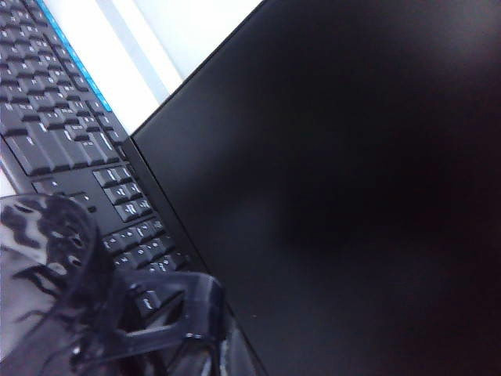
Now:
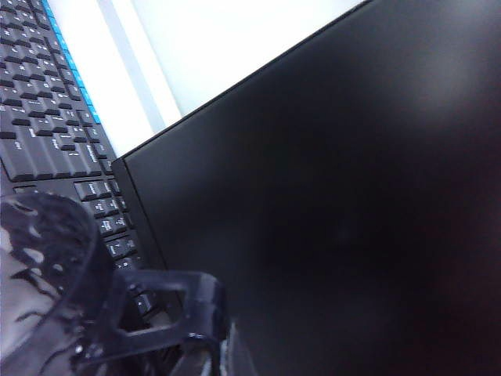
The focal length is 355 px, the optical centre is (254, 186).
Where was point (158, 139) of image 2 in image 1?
[163, 111]
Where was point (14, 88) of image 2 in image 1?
[19, 87]
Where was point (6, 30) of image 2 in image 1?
[4, 32]
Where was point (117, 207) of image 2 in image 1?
[139, 191]
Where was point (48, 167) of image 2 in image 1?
[63, 159]
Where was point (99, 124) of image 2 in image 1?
[111, 111]
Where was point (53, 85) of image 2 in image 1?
[58, 79]
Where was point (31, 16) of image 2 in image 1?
[27, 15]
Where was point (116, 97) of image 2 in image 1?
[122, 83]
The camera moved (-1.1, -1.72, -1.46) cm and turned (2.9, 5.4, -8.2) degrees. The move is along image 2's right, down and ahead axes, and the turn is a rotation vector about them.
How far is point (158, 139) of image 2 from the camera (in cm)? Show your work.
Match in image 1: (163, 111)
Lens distortion: small
With the camera's turn undone = (163, 111) rotated by (-2.9, -5.4, 8.2) degrees = (138, 113)
Shift in y = 113 − 139 = -26 px
Pixels from centre = 113 − 186 = -73 px
Depth = (focal length × move down − pixels from centre × move ahead) / shift = (355 × (-1.72) − (-73) × (-1.46)) / (-26) = (-610.6 − 106.58) / (-26) = -717.18 / (-26) = 27.6 cm
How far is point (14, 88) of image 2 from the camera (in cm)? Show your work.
Match in image 1: (19, 87)
Lens distortion: small
With the camera's turn undone = (19, 87) rotated by (-2.9, -5.4, 8.2) degrees = (-11, 64)
Shift in x = -11 − 14 = -25 px
Pixels from centre = -11 − 254 = -265 px
Depth = (focal length × move right − pixels from centre × move ahead) / shift = (355 × (-1.1) − (-265) × (-1.46)) / (-25) = (-390.5 − 386.9) / (-25) = -777.4 / (-25) = 31.1 cm
